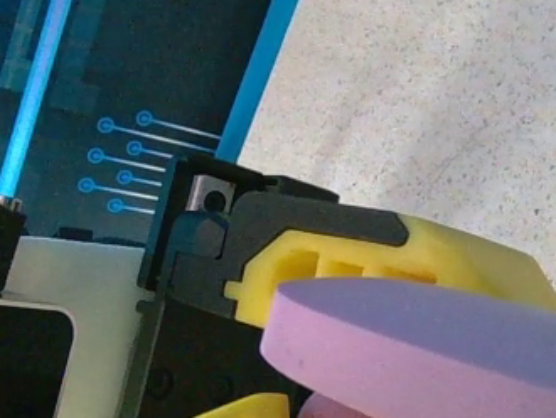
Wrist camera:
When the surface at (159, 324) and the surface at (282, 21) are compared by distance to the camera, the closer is the surface at (159, 324).
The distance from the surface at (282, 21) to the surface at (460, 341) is 689 mm.
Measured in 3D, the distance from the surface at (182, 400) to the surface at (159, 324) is 18 mm.
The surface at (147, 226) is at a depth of 813 mm.
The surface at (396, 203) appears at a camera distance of 508 mm.
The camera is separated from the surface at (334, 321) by 68 mm.
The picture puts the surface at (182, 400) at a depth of 146 mm.
